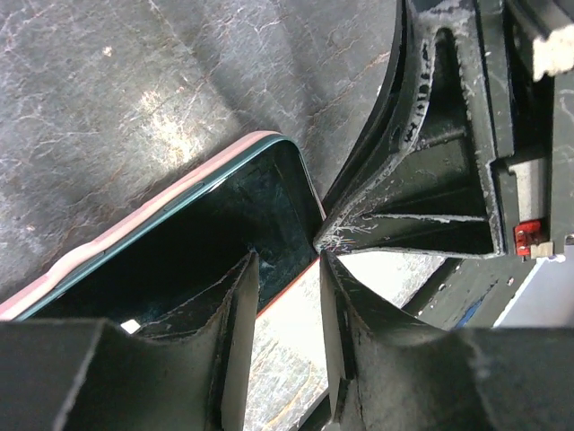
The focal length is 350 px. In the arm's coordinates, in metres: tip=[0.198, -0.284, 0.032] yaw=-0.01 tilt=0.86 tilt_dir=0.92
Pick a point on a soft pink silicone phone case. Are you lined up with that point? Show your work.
Soft pink silicone phone case: pixel (14, 305)
Where the gripper would land, going straight down: (272, 253)
Gap right in the picture ≈ -0.093 m
Gap up in the picture ≈ 0.001 m
Picture right, in the arm's axes = (cos(yaw), sin(yaw)) = (cos(-0.01), sin(-0.01)) = (1.000, -0.010)
Picture up, in the arm's axes = (-sin(yaw), cos(yaw)) = (0.010, 1.000)
Move = gap right × picture right + gap up × picture up = -0.093 × (1.000, -0.010) + 0.001 × (0.010, 1.000) = (-0.093, 0.002) m
Goal = tip + move = (0.198, -0.284) + (-0.093, 0.002) = (0.105, -0.282) m
Length of the move = √((-0.093)² + 0.002²) = 0.093 m
Lined up (within 0.02 m)? 0.093 ≥ 0.02, so no
